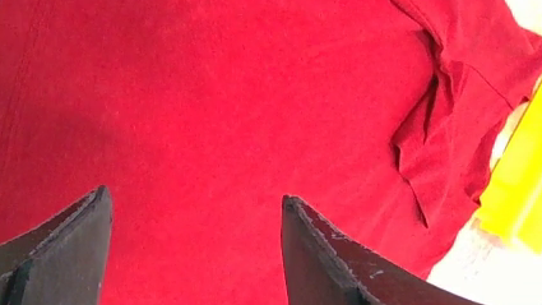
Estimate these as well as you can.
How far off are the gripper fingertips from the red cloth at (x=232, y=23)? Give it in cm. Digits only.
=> 16.2
